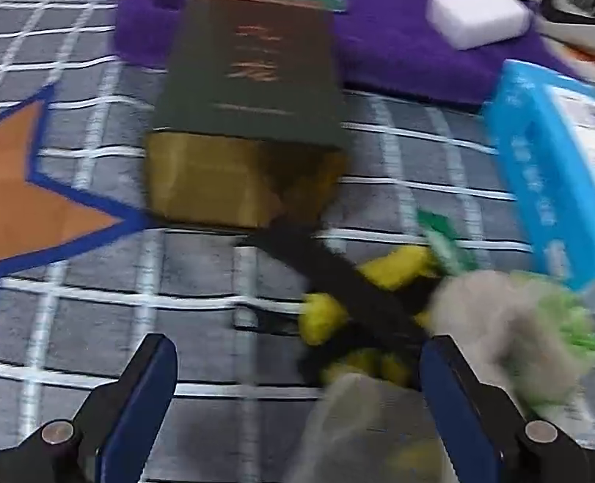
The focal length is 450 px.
I need to know: is pixel (188, 246) nearer the camera than the translucent plastic bag at pixel (351, 481) is?

No.

What distance is pixel (568, 281) from the camera at? (Unit: inches)

Roughly 8.1 inches from the viewpoint.

Which one is more in the foreground, pixel (382, 300) or pixel (299, 56)?

That would be pixel (382, 300).

Please tell me the depth of pixel (500, 304) as seen from the camera. (Unit: inches)

It's about 5.7 inches away.

What's the distance to pixel (252, 157) from the camera position? (Unit: inches)

It's roughly 6.6 inches from the lens.

How much distance separates the camera from pixel (447, 268)? (Unit: inches)

Estimated at 7.5 inches.

